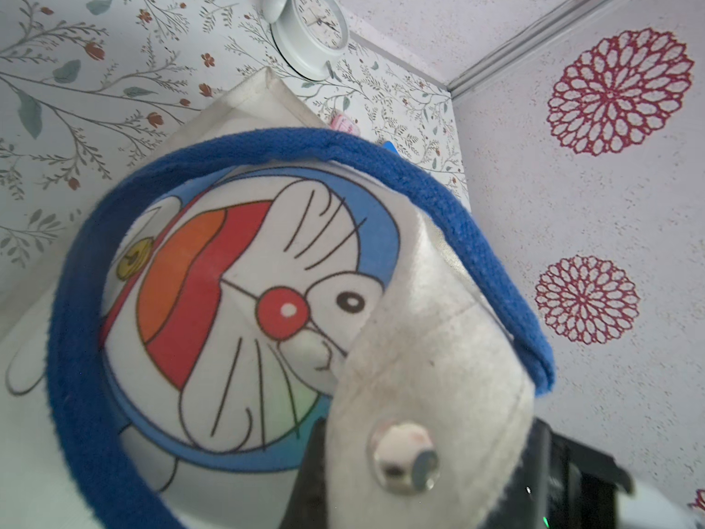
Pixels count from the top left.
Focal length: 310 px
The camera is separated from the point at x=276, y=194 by 0.131m.
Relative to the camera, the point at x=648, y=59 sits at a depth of 0.569m.
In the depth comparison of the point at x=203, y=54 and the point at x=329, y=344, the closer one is the point at x=329, y=344.
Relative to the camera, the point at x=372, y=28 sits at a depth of 0.600m.
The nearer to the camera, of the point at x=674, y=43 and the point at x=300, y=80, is the point at x=300, y=80.
